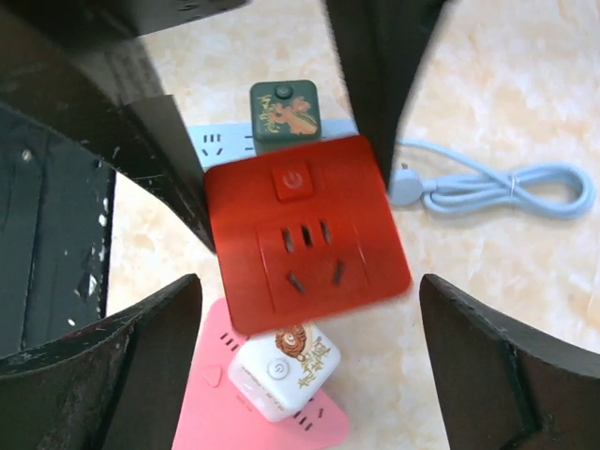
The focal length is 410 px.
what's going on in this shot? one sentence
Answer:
A dark gripper is over a light stone-look surface, with a red block with slots between its fingers and green, white, blue and pink items plus a coiled cable around it.
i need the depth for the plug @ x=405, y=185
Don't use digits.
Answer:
three hundred eighty-four millimetres
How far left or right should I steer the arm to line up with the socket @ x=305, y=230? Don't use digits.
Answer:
left: two millimetres
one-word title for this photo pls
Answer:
Adapters
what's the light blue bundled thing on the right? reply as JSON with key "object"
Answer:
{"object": "coiled cable"}
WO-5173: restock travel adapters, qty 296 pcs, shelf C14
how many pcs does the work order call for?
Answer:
It calls for 296 pcs.
